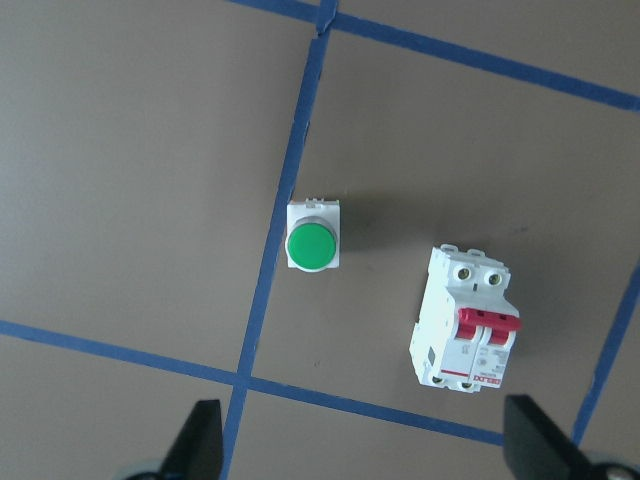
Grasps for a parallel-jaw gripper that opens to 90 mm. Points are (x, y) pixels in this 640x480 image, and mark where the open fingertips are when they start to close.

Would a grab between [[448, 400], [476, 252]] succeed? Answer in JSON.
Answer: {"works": true}

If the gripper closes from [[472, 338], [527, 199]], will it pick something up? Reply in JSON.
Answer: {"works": false, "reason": "finger_hits_object"}

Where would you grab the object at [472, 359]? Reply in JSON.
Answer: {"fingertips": [[417, 269], [506, 387]]}

